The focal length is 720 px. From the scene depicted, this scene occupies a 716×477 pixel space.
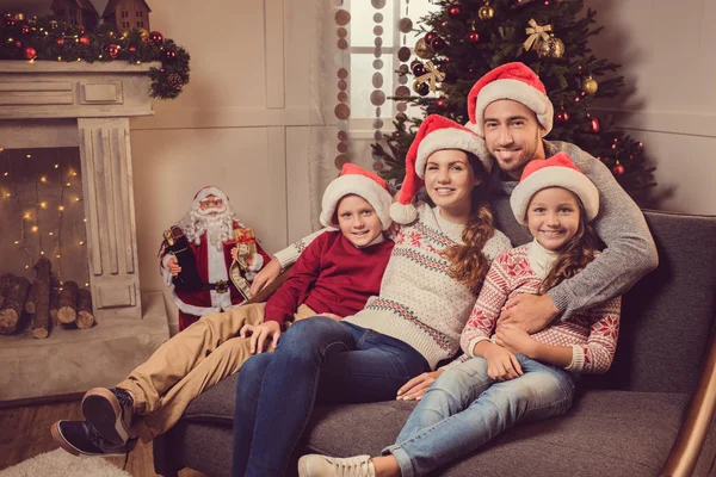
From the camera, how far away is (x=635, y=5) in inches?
138

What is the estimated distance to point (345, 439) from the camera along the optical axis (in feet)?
6.00

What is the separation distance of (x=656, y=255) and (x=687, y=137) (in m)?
1.53

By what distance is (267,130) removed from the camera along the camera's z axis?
12.6 feet

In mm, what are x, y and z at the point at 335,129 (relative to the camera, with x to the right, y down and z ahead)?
(-114, -563, 3721)

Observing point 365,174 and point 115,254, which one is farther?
point 115,254

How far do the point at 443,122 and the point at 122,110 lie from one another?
1.59 m

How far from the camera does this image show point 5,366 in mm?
3029

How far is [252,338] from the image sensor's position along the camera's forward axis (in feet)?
7.20

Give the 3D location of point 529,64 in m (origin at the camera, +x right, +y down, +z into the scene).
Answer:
(0.69, -0.70, 2.89)

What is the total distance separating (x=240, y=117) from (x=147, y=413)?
6.78ft

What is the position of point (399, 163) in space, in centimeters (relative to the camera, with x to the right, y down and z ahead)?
(18, -33, 323)

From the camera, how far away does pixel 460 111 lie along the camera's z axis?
3.04 meters

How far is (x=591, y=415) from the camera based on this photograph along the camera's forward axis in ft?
6.14

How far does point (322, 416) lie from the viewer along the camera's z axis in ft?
6.28

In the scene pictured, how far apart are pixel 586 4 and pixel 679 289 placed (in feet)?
7.26

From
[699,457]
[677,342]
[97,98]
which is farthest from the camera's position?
[97,98]

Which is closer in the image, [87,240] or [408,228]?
[408,228]

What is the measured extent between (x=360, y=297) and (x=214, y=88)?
1811 millimetres

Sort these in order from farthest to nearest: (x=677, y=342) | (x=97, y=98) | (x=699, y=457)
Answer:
(x=97, y=98) → (x=677, y=342) → (x=699, y=457)

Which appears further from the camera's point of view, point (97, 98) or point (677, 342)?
point (97, 98)

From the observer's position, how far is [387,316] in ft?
7.06

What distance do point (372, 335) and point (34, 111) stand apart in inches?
72.8
